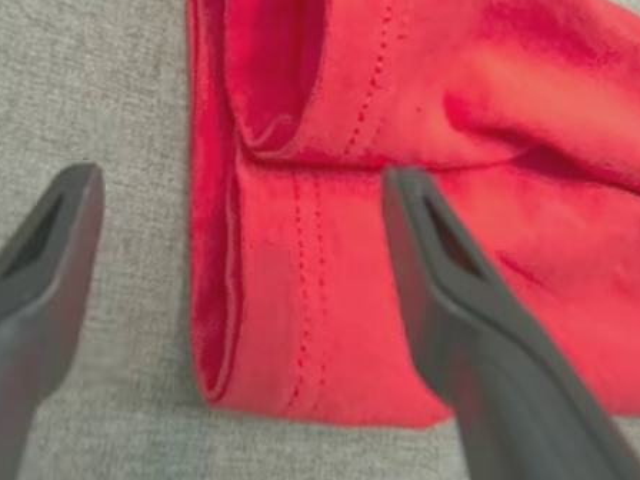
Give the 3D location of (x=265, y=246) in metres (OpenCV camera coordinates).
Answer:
(-0.010, 0.001, 0.124)

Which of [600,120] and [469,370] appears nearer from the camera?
[469,370]

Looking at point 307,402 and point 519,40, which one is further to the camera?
point 519,40

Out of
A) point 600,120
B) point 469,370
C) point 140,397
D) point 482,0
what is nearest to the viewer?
point 469,370

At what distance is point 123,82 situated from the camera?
0.128 m

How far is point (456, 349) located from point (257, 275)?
0.047 meters

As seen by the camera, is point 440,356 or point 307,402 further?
point 307,402

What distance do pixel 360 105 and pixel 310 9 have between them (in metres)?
0.020

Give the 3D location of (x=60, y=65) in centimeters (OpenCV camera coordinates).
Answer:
(-4.7, -3.2, 12.0)

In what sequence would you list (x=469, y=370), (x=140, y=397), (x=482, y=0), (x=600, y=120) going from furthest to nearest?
(x=600, y=120) > (x=482, y=0) > (x=140, y=397) > (x=469, y=370)

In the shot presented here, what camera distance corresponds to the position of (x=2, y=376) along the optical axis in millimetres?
68

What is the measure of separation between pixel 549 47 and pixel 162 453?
0.126 m

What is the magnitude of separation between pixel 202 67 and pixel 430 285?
0.230 ft

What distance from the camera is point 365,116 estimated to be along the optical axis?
0.414 feet

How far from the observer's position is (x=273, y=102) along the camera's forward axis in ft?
0.422

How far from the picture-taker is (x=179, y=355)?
0.132 meters

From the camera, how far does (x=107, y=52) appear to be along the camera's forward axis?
126mm

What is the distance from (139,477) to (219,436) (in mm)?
17

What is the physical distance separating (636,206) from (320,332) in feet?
0.345

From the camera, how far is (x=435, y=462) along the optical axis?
0.166 metres

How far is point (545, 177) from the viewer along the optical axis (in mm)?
178

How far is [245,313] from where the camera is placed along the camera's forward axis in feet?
0.389

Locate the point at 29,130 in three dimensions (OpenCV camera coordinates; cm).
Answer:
(-5.1, -1.9, 11.6)
